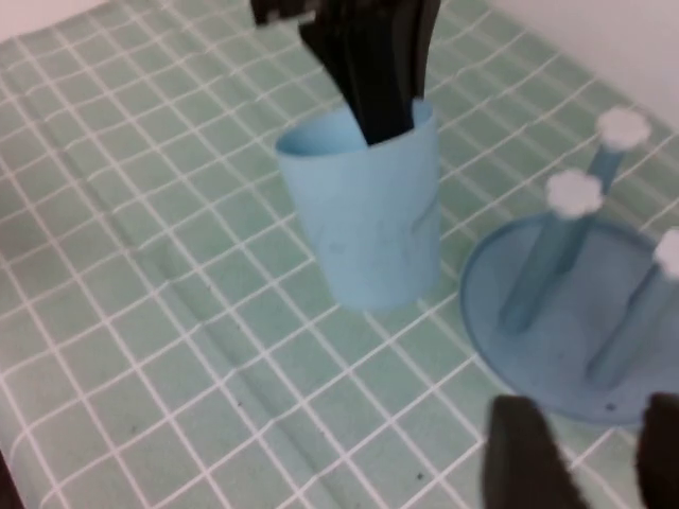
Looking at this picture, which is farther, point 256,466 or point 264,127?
point 264,127

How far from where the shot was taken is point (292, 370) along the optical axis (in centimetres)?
46.4

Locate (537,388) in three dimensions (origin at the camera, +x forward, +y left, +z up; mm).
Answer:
(461, -147, -90)

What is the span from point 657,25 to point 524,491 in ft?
2.00

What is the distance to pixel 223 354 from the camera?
0.47 m

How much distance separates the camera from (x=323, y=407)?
1.469 ft

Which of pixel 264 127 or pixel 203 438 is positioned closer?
pixel 203 438

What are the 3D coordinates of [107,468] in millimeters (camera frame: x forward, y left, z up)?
(419, 145, -133)

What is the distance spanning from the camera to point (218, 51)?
689 mm

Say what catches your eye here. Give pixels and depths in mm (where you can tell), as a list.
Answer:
- cup (371,212)
- checked green tablecloth (159,318): 488 mm

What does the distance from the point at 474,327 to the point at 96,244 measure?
12.31 inches

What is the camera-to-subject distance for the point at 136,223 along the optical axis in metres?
0.55

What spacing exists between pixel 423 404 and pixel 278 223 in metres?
0.20

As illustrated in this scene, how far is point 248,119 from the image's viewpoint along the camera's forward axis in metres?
0.63

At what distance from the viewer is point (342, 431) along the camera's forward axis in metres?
0.44

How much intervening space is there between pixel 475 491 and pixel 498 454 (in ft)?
1.14

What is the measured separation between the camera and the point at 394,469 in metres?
0.42
